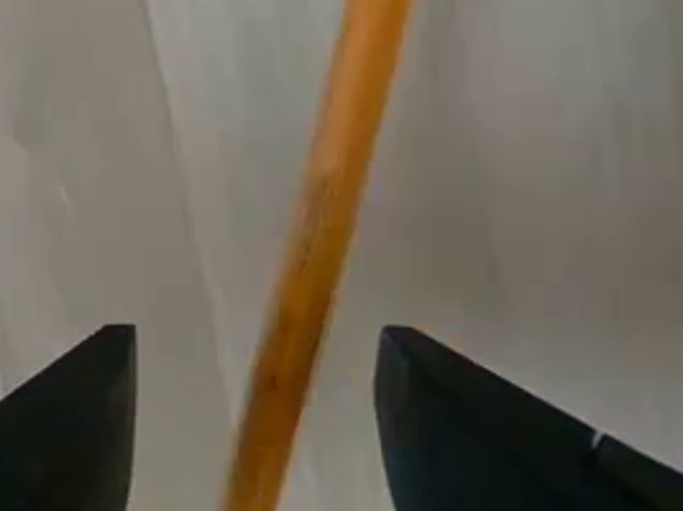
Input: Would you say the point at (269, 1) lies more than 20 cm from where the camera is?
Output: no
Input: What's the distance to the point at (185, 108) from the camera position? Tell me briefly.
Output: About 13.0 cm.
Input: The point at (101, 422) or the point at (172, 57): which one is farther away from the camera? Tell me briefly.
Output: Probably the point at (172, 57).
